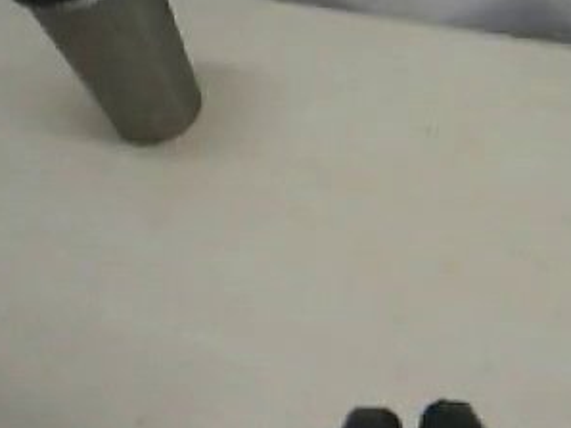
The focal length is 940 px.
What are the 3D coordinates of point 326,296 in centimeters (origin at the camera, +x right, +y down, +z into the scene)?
(2.3, 4.5, 51.7)

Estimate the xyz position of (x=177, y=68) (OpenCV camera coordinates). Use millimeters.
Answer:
(-66, -90, 600)

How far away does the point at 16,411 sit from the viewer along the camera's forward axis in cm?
52.1

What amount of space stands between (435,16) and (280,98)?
0.120 meters

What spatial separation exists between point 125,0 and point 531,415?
0.314 metres

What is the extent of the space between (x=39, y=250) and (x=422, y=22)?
291 millimetres

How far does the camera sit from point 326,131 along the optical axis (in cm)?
59.7

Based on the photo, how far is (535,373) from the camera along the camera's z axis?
0.458 metres

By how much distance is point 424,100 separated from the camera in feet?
1.949

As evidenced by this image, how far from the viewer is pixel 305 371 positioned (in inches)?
19.32

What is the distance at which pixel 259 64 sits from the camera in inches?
25.73

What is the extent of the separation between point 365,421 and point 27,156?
571 millimetres

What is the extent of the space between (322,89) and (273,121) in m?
0.040

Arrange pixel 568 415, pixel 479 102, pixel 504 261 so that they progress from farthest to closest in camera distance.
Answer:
pixel 479 102
pixel 504 261
pixel 568 415

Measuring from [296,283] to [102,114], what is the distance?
0.691ft

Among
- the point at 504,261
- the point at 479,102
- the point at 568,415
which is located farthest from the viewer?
the point at 479,102

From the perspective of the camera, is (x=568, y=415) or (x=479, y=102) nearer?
(x=568, y=415)

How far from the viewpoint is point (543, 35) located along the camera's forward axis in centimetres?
61.0

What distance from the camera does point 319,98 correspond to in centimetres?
61.8

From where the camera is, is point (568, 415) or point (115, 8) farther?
point (115, 8)

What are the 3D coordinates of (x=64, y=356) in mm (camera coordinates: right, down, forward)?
(-122, 79, 536)

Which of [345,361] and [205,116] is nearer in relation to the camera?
[345,361]

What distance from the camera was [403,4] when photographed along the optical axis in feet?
2.116
